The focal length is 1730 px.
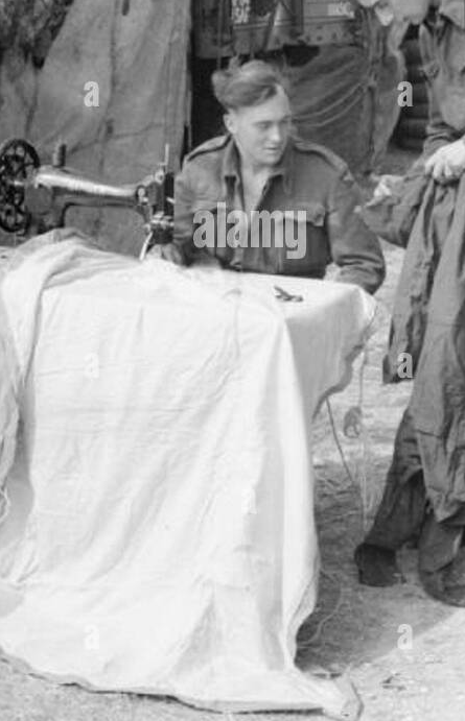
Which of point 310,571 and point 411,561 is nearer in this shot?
point 310,571

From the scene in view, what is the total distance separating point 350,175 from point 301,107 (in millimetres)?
7192

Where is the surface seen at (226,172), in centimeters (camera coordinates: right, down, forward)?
(-2, -57, 521)

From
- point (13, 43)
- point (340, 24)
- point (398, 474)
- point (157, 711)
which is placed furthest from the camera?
point (340, 24)

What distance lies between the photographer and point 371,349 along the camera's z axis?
8.44 metres

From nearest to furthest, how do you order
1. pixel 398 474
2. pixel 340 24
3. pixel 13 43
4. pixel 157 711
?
pixel 157 711 < pixel 398 474 < pixel 13 43 < pixel 340 24

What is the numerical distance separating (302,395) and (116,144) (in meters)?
5.38

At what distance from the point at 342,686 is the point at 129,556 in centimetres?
69

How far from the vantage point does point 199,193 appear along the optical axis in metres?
5.28

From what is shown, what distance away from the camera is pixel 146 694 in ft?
14.6

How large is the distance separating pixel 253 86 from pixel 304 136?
7.45 metres

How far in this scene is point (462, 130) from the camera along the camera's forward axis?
5.11 meters

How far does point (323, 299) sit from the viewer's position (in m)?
4.73

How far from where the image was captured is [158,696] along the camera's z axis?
14.6 feet

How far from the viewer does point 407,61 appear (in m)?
15.2

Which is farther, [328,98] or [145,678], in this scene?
[328,98]

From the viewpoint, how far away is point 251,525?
4490mm

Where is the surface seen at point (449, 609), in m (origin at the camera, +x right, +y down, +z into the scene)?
(0.63, 0.73, 5.06)

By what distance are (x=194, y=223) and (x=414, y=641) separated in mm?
1413

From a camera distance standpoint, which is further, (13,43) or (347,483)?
(13,43)

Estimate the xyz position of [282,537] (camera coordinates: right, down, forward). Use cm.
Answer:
(13, 46, 452)

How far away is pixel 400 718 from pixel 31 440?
4.10 ft

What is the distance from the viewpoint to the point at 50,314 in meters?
4.68
